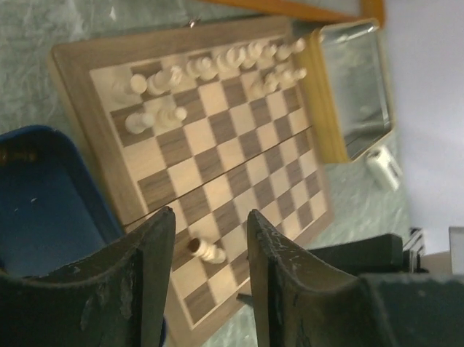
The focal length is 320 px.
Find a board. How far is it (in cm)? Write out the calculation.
Location: (229, 164)
Endpoints: (165, 30), (232, 313)
Span in pixels = √((232 - 165)² + (313 - 30)²) = 291 px
Real span ≈ 28.6 cm
Distance from the camera = focal length · real span / span in pixels = 320 · 28.6 / 291 = 31.5 cm
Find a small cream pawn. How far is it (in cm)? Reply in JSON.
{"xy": [139, 121], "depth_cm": 24.4}
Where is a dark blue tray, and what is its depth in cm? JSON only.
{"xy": [34, 203], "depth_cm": 23.1}
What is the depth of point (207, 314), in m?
0.308
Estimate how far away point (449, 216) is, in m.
0.710
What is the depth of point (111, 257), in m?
0.085
